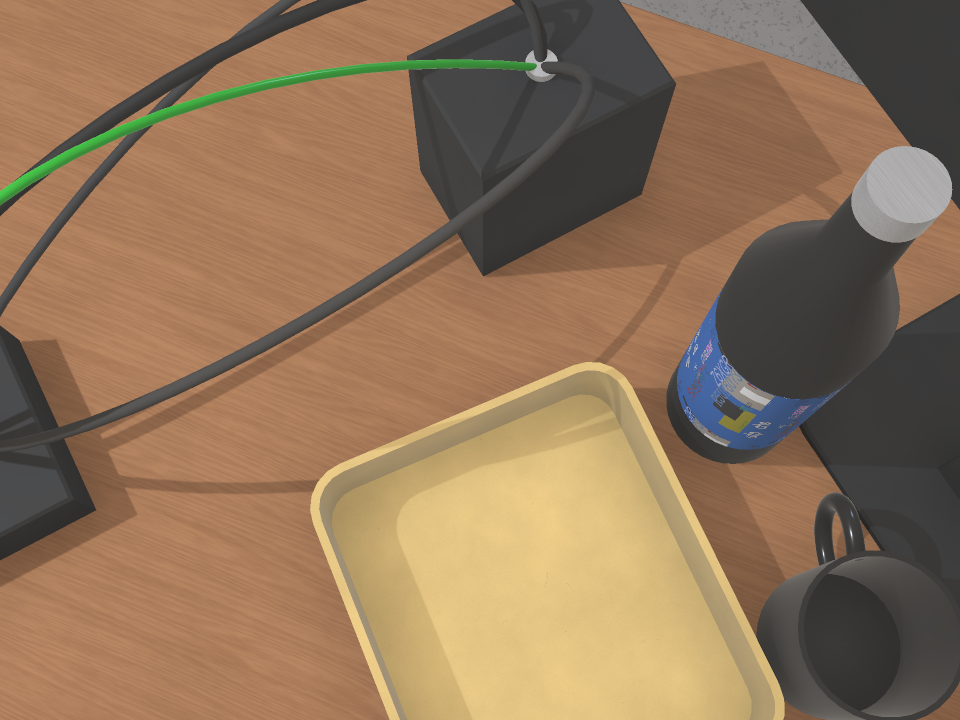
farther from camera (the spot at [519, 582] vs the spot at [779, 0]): spot at [779, 0]
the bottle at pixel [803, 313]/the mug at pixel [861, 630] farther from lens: mug
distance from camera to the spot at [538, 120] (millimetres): 578
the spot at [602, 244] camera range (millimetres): 708
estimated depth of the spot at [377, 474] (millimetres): 650
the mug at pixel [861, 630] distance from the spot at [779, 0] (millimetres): 1383
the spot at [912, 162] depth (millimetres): 391
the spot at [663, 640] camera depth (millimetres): 632
